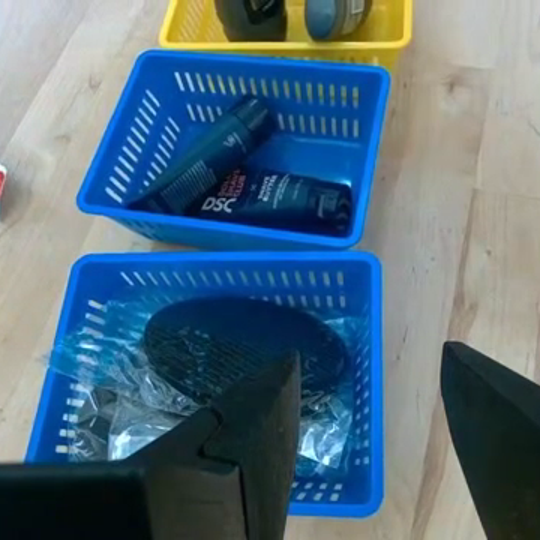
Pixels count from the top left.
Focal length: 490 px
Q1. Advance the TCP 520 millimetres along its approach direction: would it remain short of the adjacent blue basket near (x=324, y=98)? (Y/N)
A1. N

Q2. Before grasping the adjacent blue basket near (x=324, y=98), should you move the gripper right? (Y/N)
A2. N

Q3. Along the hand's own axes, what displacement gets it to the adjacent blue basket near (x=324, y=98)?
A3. left 10 millimetres, up 56 millimetres, forward 214 millimetres

